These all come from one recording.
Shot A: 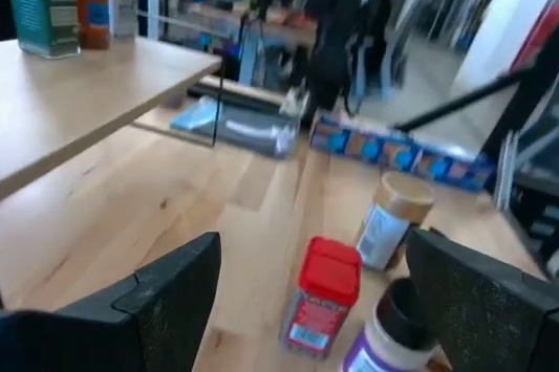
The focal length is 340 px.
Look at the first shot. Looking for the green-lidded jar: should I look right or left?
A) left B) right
A
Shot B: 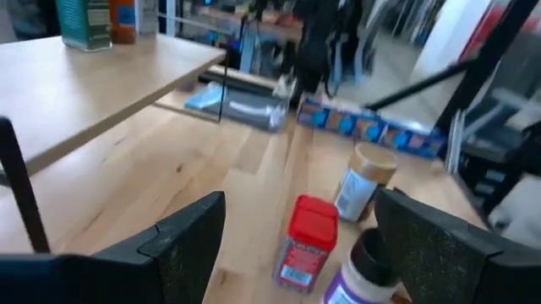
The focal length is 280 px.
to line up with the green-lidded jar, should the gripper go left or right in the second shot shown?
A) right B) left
B
